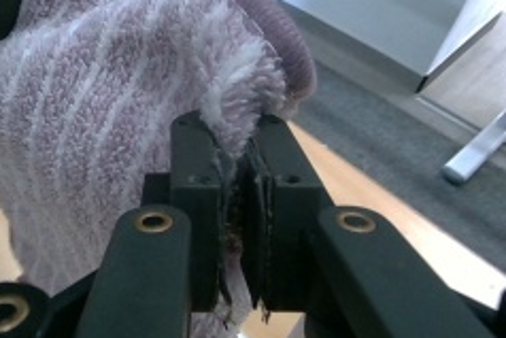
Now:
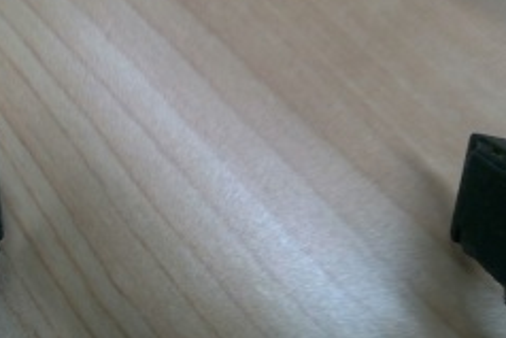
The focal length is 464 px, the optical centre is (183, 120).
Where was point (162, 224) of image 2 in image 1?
out of view
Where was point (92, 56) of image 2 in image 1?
out of view
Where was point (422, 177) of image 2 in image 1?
out of view
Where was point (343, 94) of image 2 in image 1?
out of view
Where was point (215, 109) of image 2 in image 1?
out of view
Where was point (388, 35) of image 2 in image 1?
out of view
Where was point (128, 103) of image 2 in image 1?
out of view
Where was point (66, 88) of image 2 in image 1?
out of view
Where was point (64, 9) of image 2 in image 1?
out of view
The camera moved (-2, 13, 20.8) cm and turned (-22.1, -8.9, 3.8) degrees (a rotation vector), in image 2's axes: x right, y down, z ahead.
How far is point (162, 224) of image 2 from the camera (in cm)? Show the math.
In image 1: out of view, so can't triangulate
Depth by eye ≈ 10.3 cm
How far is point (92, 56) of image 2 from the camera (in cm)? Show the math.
In image 1: out of view, so can't triangulate
Depth by eye ≈ 12.2 cm
